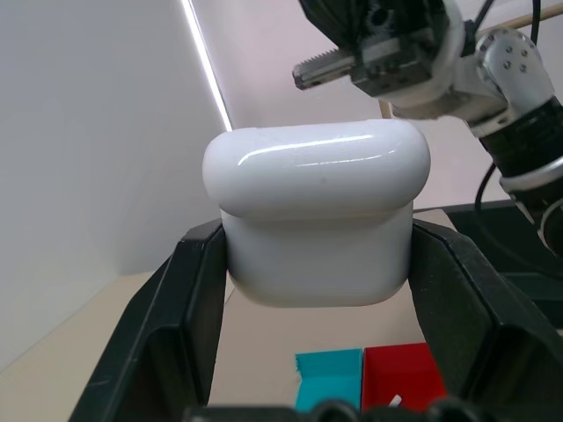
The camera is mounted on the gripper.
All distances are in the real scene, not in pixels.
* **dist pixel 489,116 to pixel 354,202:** 0.232m
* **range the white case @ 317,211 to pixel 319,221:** 0.007m
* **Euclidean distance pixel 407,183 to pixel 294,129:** 0.027m
